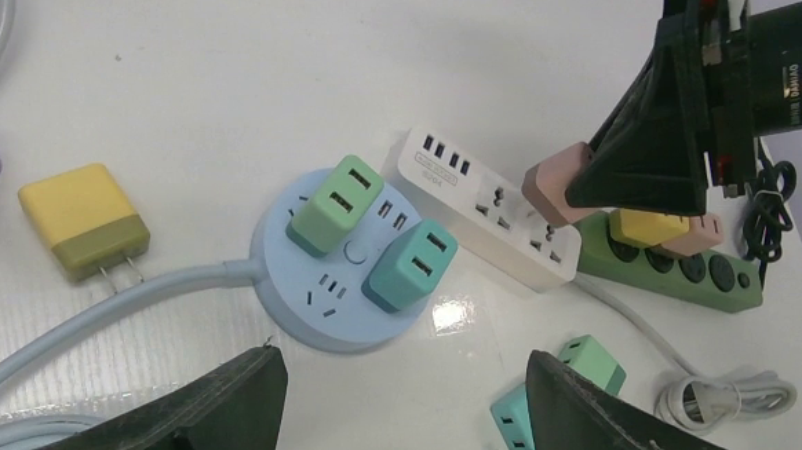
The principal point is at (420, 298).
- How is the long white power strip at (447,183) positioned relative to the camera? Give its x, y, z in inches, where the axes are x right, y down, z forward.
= (0.7, -3.0, 14.1)
